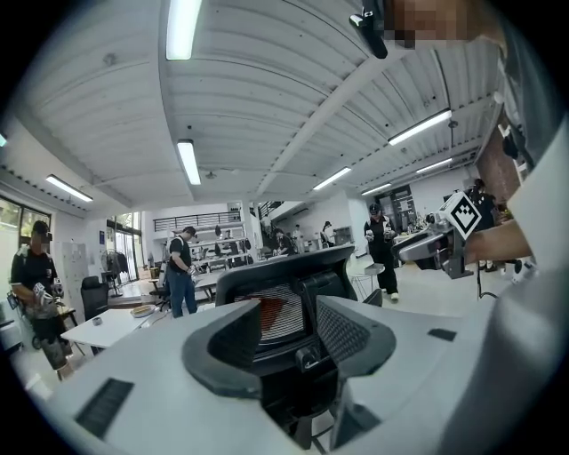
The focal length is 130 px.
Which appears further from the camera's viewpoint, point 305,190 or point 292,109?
point 305,190

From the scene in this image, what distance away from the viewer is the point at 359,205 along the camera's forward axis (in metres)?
4.641

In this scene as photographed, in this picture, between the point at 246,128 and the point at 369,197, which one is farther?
the point at 369,197

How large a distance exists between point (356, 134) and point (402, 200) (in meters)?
3.881

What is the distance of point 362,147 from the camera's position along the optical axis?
2.431 metres

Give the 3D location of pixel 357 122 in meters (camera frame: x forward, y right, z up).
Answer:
(1.725, 1.202, 1.794)

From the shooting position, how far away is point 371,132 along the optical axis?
6.465 ft

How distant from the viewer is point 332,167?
327.4 centimetres

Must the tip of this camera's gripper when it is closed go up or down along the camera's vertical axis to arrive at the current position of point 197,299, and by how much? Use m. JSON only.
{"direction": "down", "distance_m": 1.648}

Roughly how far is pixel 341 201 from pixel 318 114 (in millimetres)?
3394

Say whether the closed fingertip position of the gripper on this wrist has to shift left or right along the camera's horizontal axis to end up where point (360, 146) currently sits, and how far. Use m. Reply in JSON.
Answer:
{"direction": "right", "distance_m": 1.607}

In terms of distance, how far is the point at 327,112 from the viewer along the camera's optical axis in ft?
4.555

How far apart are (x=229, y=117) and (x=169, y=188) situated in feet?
8.433

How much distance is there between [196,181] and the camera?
7.043ft

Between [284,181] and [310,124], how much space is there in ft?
6.976

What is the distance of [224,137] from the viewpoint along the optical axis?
1.741 m

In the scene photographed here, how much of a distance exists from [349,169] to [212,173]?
2.797 m

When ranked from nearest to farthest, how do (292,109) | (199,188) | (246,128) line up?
1. (292,109)
2. (246,128)
3. (199,188)

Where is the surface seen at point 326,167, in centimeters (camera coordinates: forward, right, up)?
(325.0, 107.0, 162.2)

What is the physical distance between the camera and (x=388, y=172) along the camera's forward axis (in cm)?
378.9

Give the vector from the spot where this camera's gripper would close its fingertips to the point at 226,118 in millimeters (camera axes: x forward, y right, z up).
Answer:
(1299, -809, 1544)

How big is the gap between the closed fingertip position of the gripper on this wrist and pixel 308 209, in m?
5.250

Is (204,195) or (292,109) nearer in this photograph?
(292,109)

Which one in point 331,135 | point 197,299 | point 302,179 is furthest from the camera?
point 302,179

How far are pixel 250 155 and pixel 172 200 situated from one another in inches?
106.94

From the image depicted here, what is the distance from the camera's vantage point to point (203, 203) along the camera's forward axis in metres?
3.533

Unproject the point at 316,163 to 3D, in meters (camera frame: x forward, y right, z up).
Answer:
(3.037, 0.758, 1.598)
